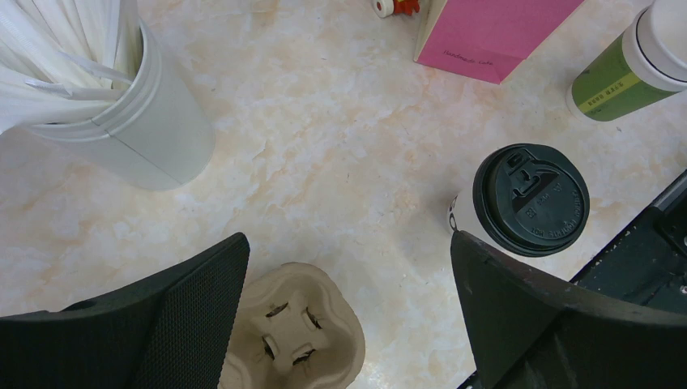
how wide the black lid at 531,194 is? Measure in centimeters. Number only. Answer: 8.7
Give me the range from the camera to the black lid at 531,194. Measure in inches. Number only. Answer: 10.3
